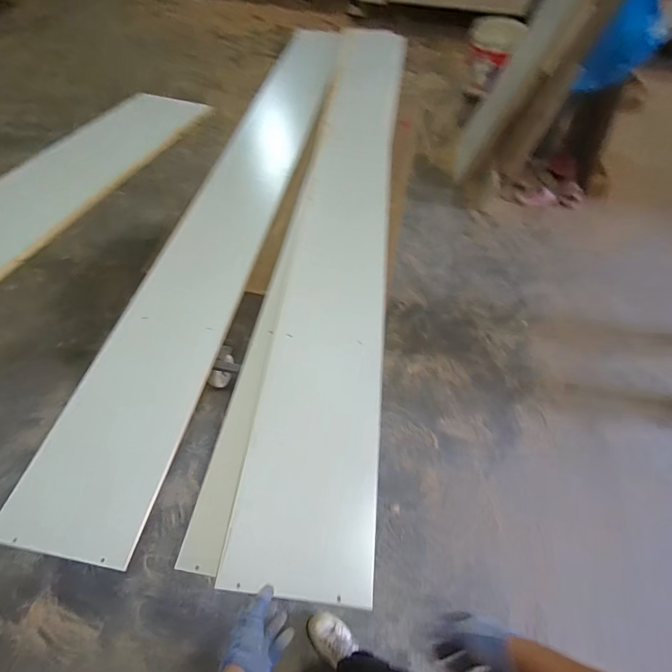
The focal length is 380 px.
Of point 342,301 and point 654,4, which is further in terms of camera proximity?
point 654,4

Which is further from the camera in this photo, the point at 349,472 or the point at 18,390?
the point at 18,390

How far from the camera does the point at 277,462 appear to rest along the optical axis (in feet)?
2.250

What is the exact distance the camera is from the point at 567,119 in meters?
1.886

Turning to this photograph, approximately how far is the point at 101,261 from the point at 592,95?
2295 mm

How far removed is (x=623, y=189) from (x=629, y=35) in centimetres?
57.6

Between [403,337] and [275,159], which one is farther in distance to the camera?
[275,159]

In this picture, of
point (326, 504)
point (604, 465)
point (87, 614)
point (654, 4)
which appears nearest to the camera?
point (326, 504)

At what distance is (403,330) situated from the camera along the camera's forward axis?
1599mm

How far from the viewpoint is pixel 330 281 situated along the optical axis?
2.968 ft

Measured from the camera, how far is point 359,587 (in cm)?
57.5

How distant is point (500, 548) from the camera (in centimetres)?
113.3

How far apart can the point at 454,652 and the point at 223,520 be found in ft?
1.272

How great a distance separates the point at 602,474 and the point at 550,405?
26.1 centimetres

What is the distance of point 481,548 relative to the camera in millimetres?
1146

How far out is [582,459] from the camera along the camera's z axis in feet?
4.310

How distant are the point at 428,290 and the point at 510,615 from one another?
1164 mm

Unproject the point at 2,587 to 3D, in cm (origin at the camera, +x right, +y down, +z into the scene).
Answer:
(-97.8, 73.8, 108.7)

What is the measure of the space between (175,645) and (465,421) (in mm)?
1129

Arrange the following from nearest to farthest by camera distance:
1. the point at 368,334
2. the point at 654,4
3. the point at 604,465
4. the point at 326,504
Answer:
the point at 326,504
the point at 368,334
the point at 604,465
the point at 654,4

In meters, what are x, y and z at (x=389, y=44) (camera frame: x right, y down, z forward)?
(0.207, -1.136, 1.521)

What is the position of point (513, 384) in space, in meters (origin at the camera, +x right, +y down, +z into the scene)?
(0.651, 0.178, 1.406)

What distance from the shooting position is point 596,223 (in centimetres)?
182.0
